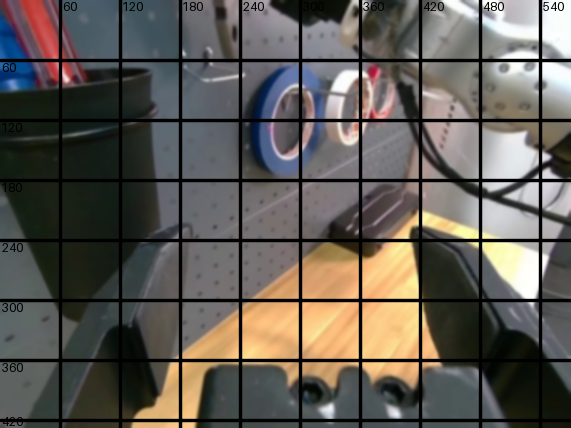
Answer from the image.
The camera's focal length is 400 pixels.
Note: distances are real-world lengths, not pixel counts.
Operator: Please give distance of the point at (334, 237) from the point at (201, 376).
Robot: Roughly 30.5 centimeters in a straight line.
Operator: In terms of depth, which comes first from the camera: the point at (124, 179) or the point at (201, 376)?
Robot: The point at (124, 179), I think.
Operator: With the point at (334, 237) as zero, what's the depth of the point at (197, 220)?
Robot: -24.7 centimeters.
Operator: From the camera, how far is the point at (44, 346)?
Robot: 28.4 centimeters, roughly.
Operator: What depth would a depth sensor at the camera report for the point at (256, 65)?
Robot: The point at (256, 65) sits about 36.9 centimeters away.
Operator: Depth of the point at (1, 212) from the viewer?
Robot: It's about 23.1 centimeters away.
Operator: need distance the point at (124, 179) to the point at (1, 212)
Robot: Around 11.6 centimeters, point to point.
